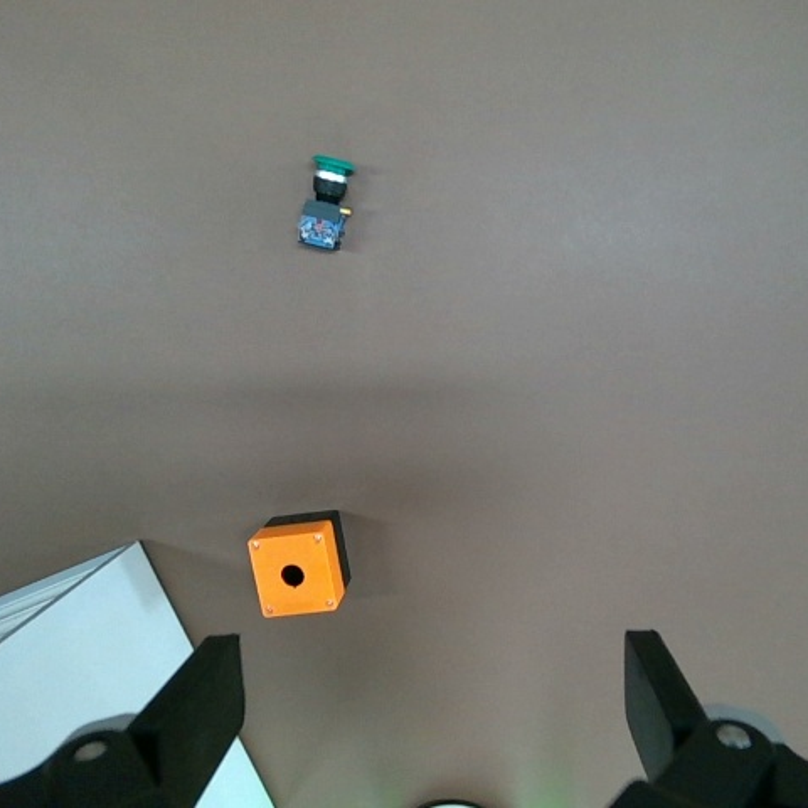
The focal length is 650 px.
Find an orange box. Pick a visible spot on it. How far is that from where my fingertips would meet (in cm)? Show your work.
Where the fingertips would meet: at (434, 643), depth ≈ 16.4 cm
Orange box: at (298, 551), depth ≈ 60.0 cm
Forward = object depth − fingertip depth = 60.0 − 16.4 = 43.6 cm
Right of the fingertips ≈ -15.4 cm
Down from the fingertips ≈ 7.4 cm
Total distance = √(forward² + right² + down²) = √(43.6² + (-15.4)² + 7.4²) = 46.8 cm
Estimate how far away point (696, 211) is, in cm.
59.5
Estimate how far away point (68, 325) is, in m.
0.63
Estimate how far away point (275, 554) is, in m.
0.60
